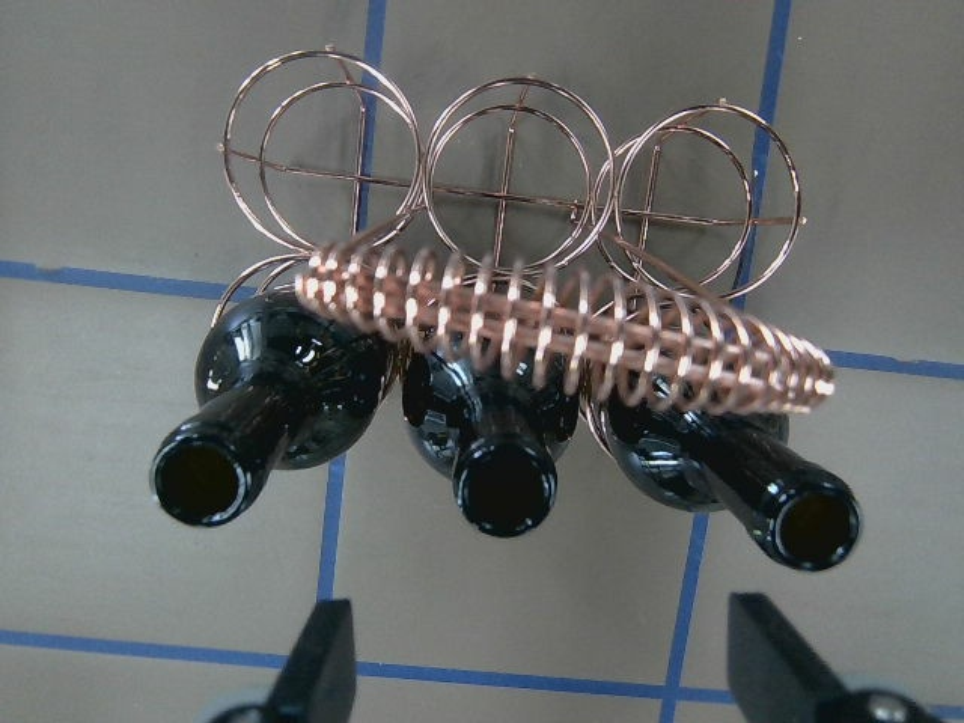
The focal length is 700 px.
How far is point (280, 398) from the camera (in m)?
0.230
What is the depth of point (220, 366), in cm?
26.6
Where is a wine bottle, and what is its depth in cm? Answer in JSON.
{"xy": [289, 383], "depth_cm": 24.5}
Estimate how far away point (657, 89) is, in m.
0.418
